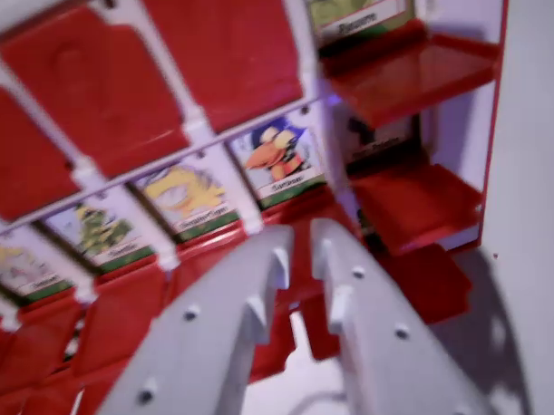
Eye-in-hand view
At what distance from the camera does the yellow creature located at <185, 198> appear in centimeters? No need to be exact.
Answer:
about 10 centimeters
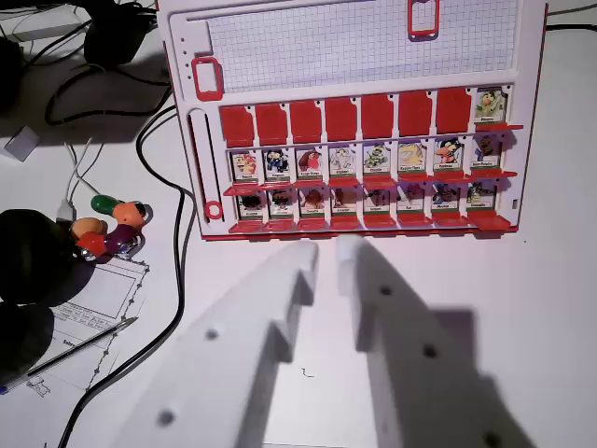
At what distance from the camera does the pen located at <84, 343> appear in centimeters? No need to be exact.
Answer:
about 31 centimeters
